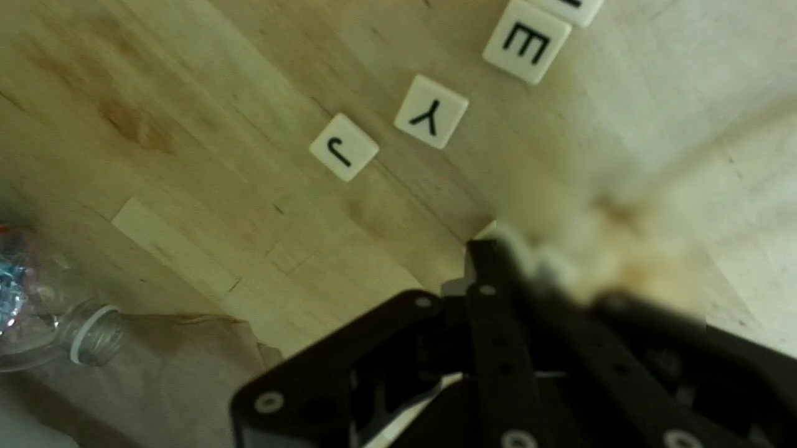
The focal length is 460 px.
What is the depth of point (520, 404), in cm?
7.7
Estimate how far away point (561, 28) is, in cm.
12.7
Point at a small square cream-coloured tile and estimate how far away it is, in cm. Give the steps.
Pixel: (344, 148)
Endpoints: (323, 130), (364, 166)
Apparent size = sqrt((364 - 323)^2 + (166 - 130)^2) = 55 px
True size ≈ 1.9 cm
Depth = focal length * true size / apparent size = 460 * 1.9 / 55 = 15.9 cm
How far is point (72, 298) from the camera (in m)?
0.24
